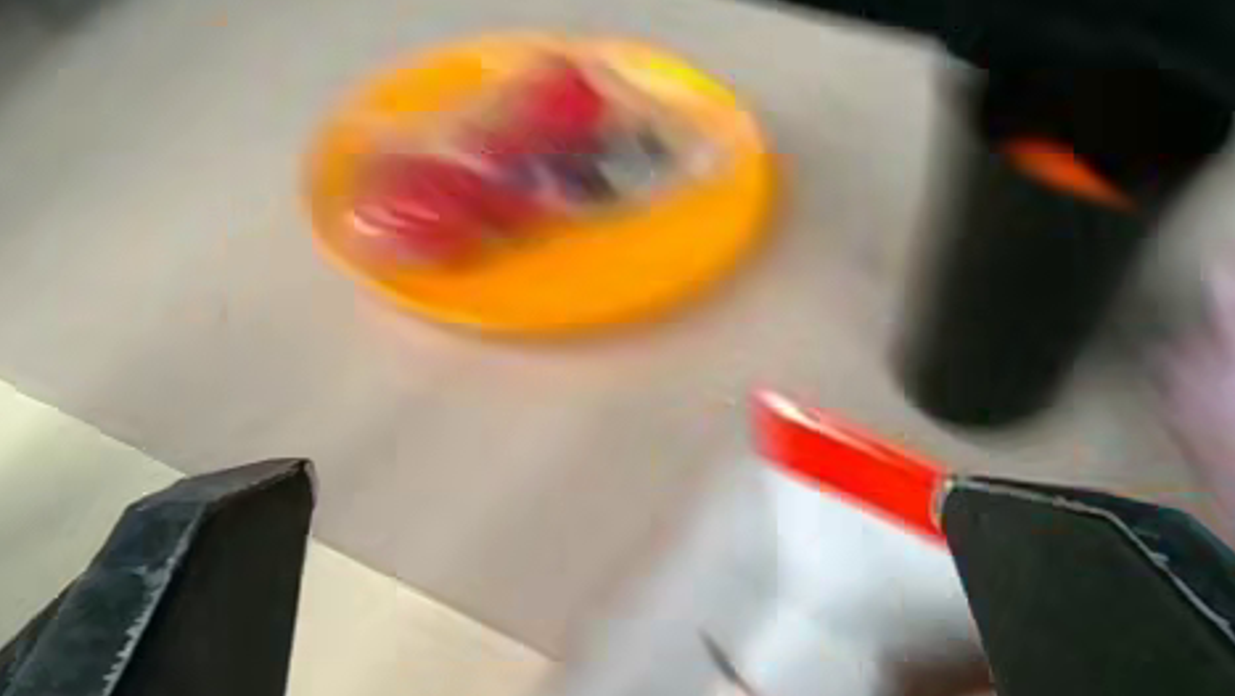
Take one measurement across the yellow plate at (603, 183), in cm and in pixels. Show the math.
Real size ~ 19.2 cm
Edge pixels: (308, 183), (773, 183)
Apparent size = 773 - 308 = 465 px
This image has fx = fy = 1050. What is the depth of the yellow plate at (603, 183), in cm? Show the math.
Distance from the camera = focal length * real size / apparent size = 1050 * 19.2 / 465 = 43.4 cm
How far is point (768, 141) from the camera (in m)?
0.456
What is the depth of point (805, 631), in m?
0.294
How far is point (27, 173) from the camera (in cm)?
47.0
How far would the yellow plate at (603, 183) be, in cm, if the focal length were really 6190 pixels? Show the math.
Distance from the camera = focal length * real size / apparent size = 6190 * 19.2 / 465 = 255.6 cm
